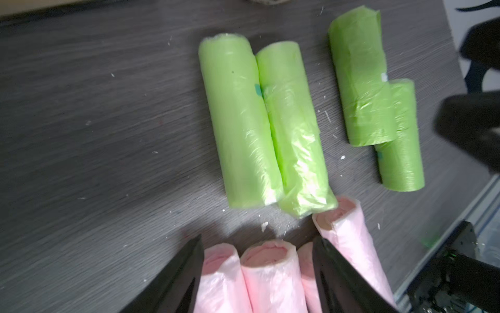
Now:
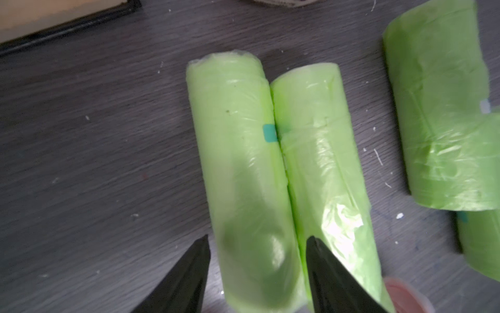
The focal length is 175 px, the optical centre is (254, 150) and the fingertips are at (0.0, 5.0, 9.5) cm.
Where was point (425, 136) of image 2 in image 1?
[354, 98]
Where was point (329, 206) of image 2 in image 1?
[295, 130]
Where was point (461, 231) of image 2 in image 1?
[380, 166]
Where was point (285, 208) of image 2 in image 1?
[268, 139]
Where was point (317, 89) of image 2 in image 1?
[286, 58]
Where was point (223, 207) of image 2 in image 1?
[227, 138]
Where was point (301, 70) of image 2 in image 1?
[275, 45]
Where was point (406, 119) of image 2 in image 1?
[343, 88]
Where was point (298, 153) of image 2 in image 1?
[275, 99]
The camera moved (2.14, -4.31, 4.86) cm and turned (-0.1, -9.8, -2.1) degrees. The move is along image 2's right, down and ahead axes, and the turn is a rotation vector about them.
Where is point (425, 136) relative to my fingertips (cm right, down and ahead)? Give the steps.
Match in image 1: (354, 98)
Lens distortion: small, but non-square pixels can throw off triangulation
Depth ≈ 13.3 cm
Right of the camera = (x - centre x) · depth / focal length = (425 - 254) · 13.3 / 175 = 13.0 cm
Down from the camera = (y - centre y) · depth / focal length = (136 - 150) · 13.3 / 175 = -1.1 cm
Offset = (right, down, depth) - fingertips = (13.0, -1.1, 13.3) - (0.0, 5.0, 9.5) = (13.0, -6.1, 3.8) cm
Between the fingers? no
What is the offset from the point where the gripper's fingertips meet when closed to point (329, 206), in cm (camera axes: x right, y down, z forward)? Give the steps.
Match in image 1: (295, 130)
Lens distortion: small
Without the rotation = (295, 130) rotated by (0.1, 9.8, 2.1) degrees = (329, 131)
Disparity in y = 131 - 206 = -75 px
Pixels from centre = 131 - 150 = -19 px
Depth = (focal length · move down - pixels from centre · move ahead) / disparity = (175 · (-4.31) - (-19) · 4.86) / (-75) = (-754.25 - (-92.34)) / (-75) = -661.91 / (-75) = 8.8 cm
Right of the camera = (x - centre x) · depth / focal length = (329 - 254) · 8.8 / 175 = 3.8 cm
Down from the camera = (y - centre y) · depth / focal length = (206 - 150) · 8.8 / 175 = 2.8 cm
Offset = (right, down, depth) - fingertips = (3.8, 2.8, 8.8) - (0.0, 5.0, 9.5) = (3.8, -2.2, -0.7) cm
Between the fingers? no
